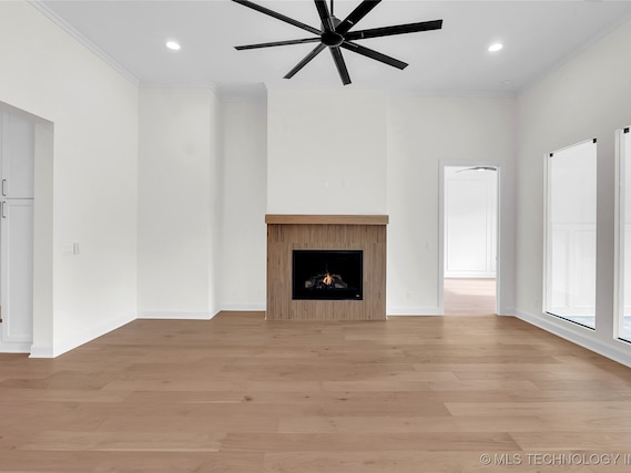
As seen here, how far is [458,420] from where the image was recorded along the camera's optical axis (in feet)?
6.45

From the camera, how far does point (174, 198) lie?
14.8ft

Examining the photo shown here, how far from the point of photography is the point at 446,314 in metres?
4.74

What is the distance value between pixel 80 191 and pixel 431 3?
12.6ft

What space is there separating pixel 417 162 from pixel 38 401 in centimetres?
468

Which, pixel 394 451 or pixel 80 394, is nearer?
pixel 394 451

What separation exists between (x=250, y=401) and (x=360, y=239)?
108 inches

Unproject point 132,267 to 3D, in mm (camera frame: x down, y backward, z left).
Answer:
(410, -4452, 2405)

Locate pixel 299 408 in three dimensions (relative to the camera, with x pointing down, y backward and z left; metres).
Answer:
(1.11, -2.14, 0.10)

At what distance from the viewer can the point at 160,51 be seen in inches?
148

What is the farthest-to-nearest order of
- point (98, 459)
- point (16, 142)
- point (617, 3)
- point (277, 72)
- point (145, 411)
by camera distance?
point (277, 72) > point (16, 142) > point (617, 3) > point (145, 411) > point (98, 459)

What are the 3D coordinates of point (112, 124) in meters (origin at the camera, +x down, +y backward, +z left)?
(-1.34, -4.04, 2.42)

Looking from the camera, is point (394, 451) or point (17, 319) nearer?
point (394, 451)

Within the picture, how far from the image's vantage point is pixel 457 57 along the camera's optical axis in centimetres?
369

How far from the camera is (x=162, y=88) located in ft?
14.9

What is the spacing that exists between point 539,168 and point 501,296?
181 cm

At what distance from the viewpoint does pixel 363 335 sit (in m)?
3.76

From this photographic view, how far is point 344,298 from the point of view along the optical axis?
455 cm

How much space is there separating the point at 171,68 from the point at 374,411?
434 cm

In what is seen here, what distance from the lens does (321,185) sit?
4.51 meters

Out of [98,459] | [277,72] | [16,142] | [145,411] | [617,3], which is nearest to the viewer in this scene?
[98,459]

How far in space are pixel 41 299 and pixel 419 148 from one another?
4706 mm
